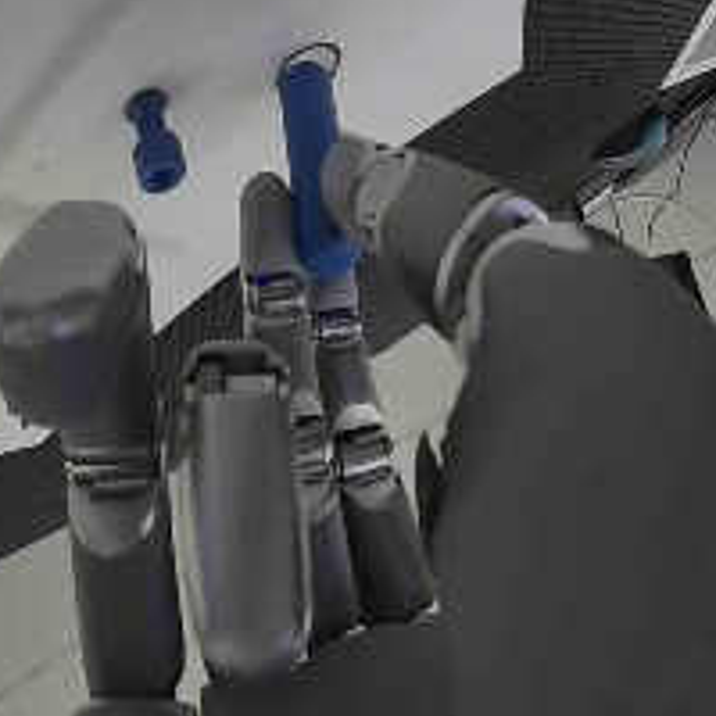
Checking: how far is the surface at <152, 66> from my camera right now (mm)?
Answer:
117
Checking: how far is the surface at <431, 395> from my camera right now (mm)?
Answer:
1554
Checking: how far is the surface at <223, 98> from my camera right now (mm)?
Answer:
145
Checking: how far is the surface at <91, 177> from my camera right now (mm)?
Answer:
141
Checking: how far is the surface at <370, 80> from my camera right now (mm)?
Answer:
178
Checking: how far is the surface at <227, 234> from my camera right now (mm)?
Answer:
236
